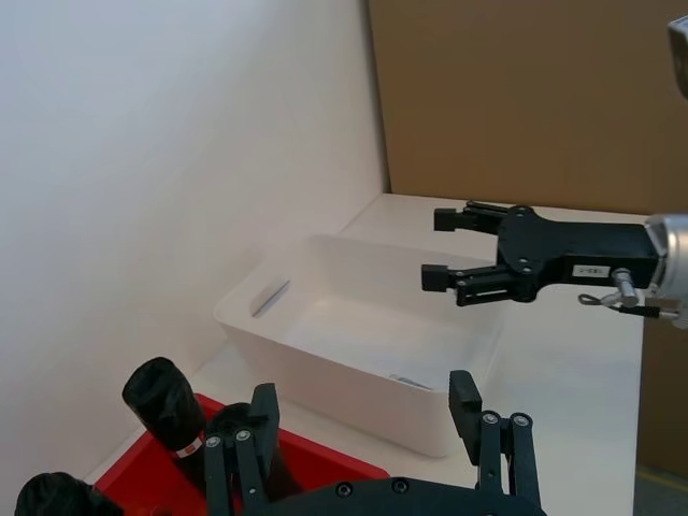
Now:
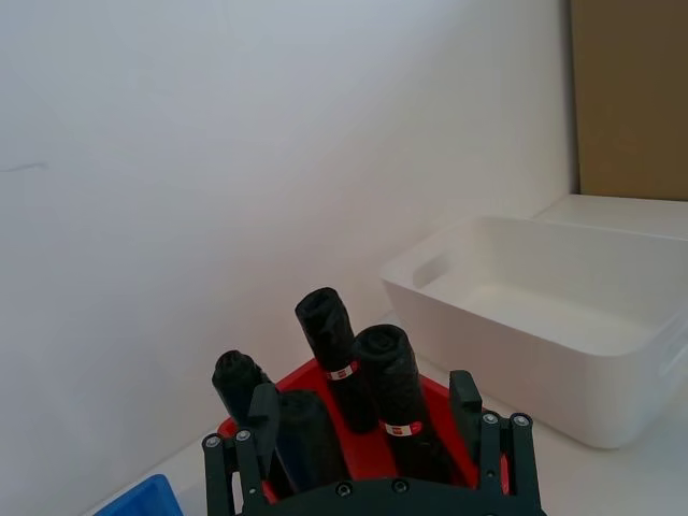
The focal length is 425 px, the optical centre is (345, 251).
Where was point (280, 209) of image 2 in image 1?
[82, 256]
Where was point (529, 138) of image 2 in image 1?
[345, 144]
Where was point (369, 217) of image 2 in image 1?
[194, 246]
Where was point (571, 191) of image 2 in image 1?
[383, 190]
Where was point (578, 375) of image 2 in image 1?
[419, 407]
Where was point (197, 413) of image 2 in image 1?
out of view
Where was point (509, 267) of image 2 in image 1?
[341, 282]
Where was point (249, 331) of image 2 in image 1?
[59, 409]
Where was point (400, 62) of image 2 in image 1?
[213, 74]
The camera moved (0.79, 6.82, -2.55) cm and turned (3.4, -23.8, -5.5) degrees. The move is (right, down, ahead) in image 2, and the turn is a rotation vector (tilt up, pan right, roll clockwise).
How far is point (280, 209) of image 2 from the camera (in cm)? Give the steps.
Match in image 1: (82, 256)
Lens distortion: small
With the camera's turn undone = (82, 256) rotated by (-3.4, 23.8, 5.5) degrees = (285, 265)
Shift in y = 265 - 209 = 56 px
Pixels from centre = 265 - 251 = 14 px
Depth = (focal length · move down - pixels from centre · move ahead) / shift = (425 · 6.82 - 14 · (-2.55)) / 56 = (2898.5 - (-35.7)) / 56 = 2934.2 / 56 = 52.4 cm
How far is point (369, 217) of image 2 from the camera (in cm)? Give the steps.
Match in image 1: (194, 246)
Lens distortion: small
With the camera's turn undone = (194, 246) rotated by (-3.4, 23.8, 5.5) degrees = (376, 266)
Shift in y = 266 - 217 = 49 px
Pixels from centre = 266 - 251 = 15 px
Depth = (focal length · move down - pixels from centre · move ahead) / shift = (425 · 6.82 - 15 · (-2.55)) / 49 = (2898.5 - (-38.25)) / 49 = 2936.75 / 49 = 59.9 cm
